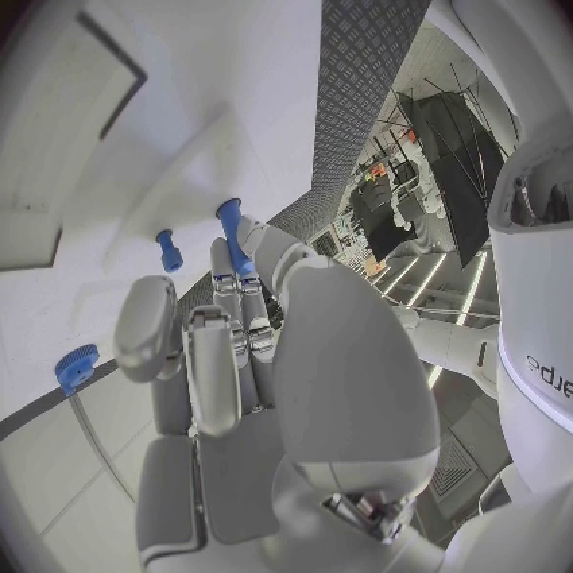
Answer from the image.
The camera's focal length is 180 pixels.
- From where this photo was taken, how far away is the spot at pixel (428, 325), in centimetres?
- I'd estimate 37.3 centimetres.
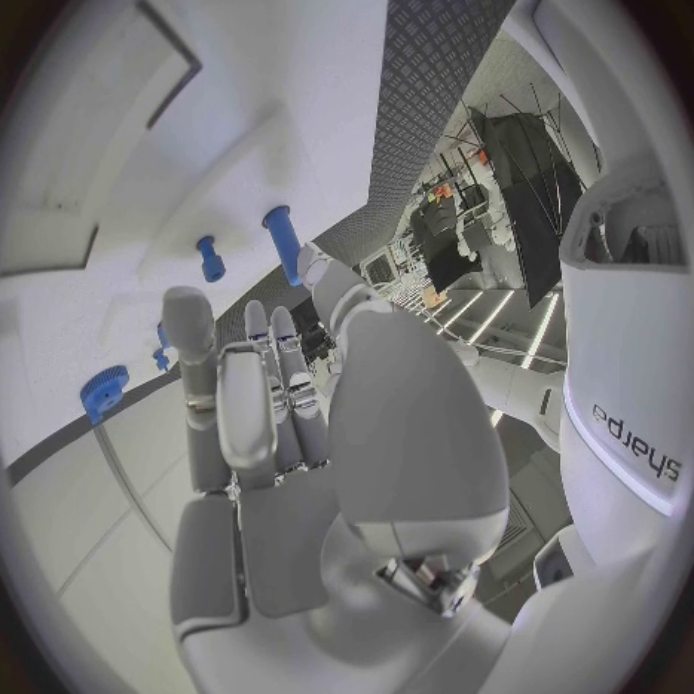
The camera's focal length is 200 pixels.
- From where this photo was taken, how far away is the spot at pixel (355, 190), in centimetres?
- I'd estimate 17.1 centimetres.
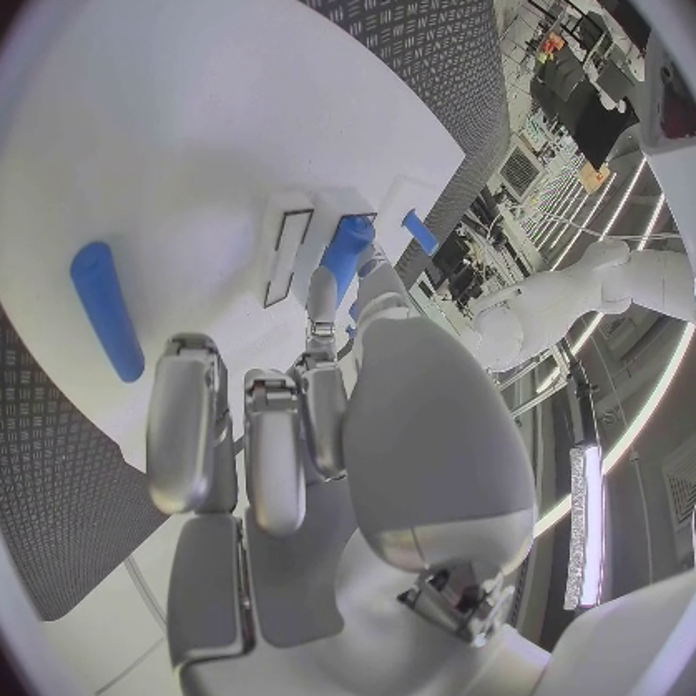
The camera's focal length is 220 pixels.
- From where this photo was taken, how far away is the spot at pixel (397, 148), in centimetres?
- I'd estimate 13.2 centimetres.
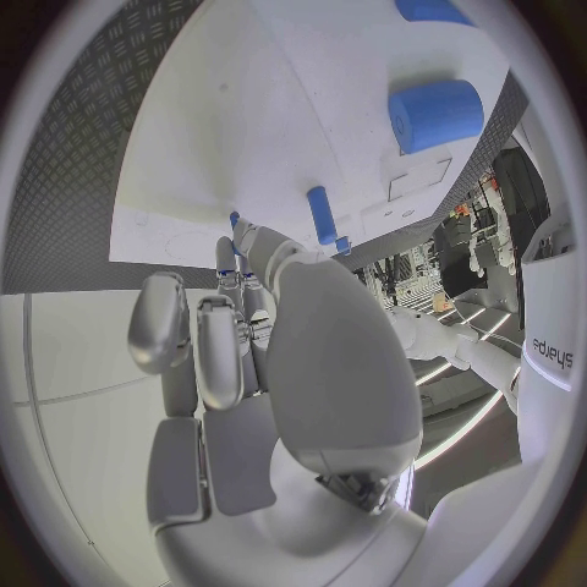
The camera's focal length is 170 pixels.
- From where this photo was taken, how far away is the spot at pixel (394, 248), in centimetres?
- I'd estimate 50.3 centimetres.
